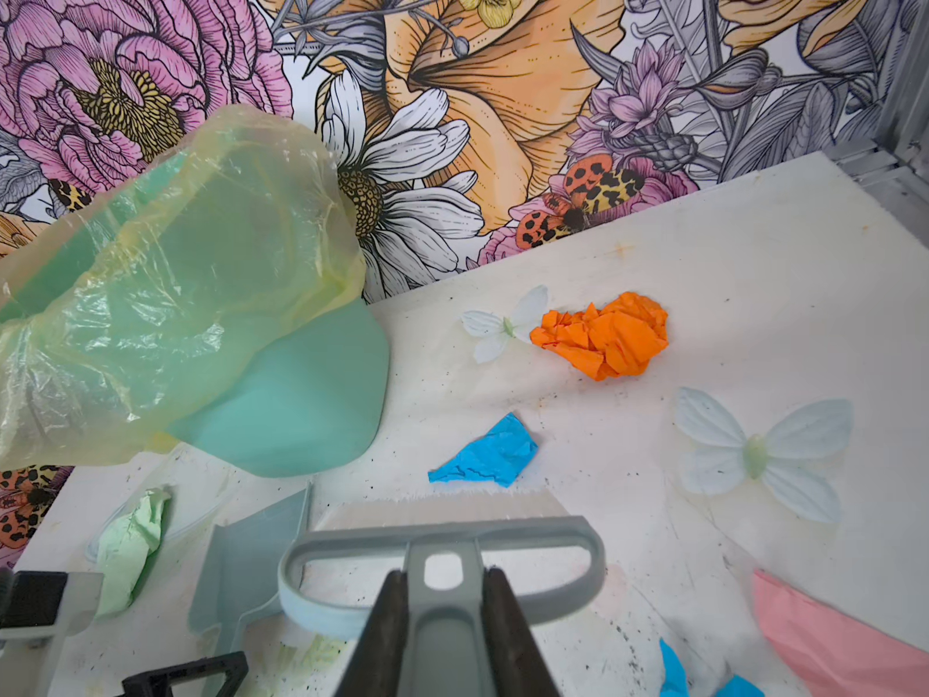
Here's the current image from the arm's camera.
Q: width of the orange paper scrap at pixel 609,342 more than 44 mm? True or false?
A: True
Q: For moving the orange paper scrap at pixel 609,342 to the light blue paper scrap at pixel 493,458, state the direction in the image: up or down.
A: Down
